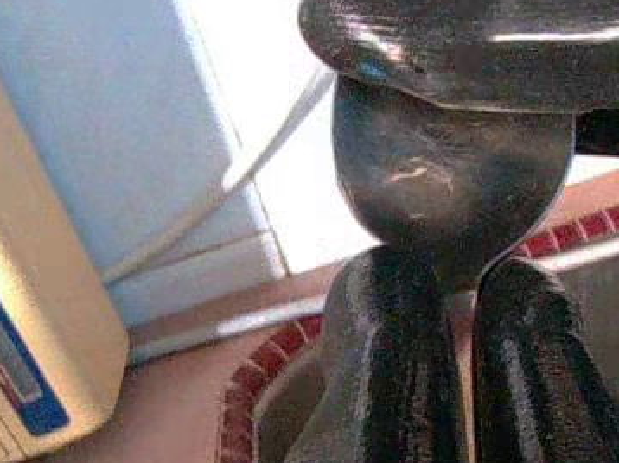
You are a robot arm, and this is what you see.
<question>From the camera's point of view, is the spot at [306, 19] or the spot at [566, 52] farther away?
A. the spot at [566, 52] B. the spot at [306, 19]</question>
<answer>B</answer>
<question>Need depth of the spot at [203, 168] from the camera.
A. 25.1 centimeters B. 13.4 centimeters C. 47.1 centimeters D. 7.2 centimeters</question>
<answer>C</answer>
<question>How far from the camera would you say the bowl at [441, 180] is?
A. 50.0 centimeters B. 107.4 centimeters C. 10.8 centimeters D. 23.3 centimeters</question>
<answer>C</answer>
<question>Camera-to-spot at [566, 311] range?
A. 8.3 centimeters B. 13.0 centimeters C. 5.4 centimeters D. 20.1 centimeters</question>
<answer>A</answer>
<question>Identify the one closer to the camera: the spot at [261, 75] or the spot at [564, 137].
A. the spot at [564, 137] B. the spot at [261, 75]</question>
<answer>A</answer>
